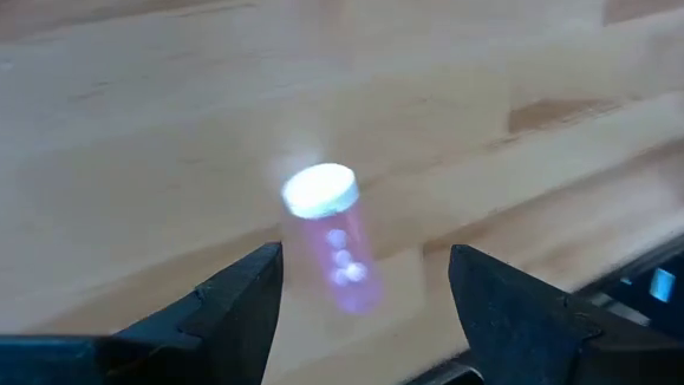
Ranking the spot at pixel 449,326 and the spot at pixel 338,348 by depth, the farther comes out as the spot at pixel 449,326.
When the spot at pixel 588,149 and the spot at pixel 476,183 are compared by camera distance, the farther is the spot at pixel 588,149.
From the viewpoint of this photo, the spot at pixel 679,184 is 31.4 centimeters away.
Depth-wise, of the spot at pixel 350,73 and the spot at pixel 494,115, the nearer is the spot at pixel 350,73.
